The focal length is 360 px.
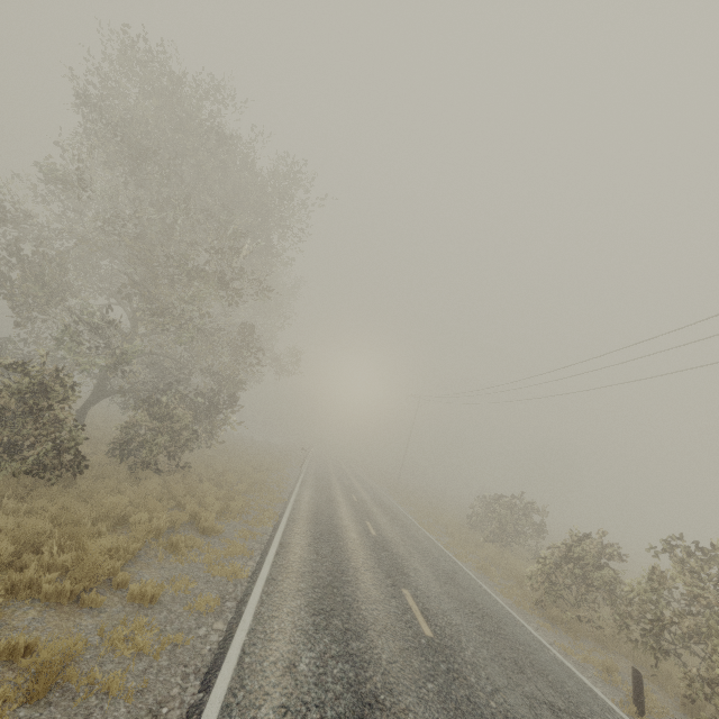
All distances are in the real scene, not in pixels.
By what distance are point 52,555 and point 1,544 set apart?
1.09 meters

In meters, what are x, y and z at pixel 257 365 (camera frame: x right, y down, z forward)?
(-5.58, 0.34, 19.72)

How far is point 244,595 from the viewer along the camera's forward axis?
23.7 ft

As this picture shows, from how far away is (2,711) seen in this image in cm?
361

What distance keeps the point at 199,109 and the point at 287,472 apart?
22105 mm

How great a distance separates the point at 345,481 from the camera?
30406 mm

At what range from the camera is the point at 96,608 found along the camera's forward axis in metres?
5.66

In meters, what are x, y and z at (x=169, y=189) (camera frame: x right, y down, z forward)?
(-8.48, -7.57, 16.00)

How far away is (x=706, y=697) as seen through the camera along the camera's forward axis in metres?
7.35

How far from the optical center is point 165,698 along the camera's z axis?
438 cm

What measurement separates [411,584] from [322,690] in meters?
5.69

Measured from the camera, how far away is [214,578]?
7742 millimetres

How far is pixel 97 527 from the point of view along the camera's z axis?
8234mm

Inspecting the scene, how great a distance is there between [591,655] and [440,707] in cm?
715

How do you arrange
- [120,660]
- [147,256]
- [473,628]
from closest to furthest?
[120,660]
[473,628]
[147,256]

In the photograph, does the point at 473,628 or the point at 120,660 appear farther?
the point at 473,628

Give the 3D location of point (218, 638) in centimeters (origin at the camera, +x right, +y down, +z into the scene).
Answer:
(-225, 445, 573)

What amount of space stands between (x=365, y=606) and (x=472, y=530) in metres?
18.7

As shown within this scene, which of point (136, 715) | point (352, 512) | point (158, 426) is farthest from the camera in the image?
point (352, 512)

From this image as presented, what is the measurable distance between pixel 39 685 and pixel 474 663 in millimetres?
6709

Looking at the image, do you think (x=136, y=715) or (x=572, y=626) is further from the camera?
(x=572, y=626)

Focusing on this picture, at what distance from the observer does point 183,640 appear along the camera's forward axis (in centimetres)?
550

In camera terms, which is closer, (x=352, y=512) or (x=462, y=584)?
(x=462, y=584)
